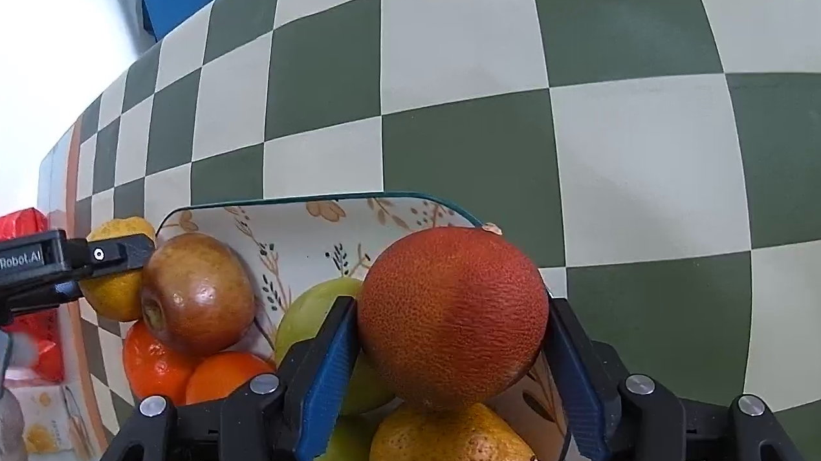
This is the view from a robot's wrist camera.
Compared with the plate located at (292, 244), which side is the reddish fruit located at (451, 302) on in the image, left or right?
right
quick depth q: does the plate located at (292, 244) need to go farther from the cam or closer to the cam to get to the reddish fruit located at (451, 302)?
closer
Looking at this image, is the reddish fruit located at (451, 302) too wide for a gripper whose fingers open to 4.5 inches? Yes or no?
no
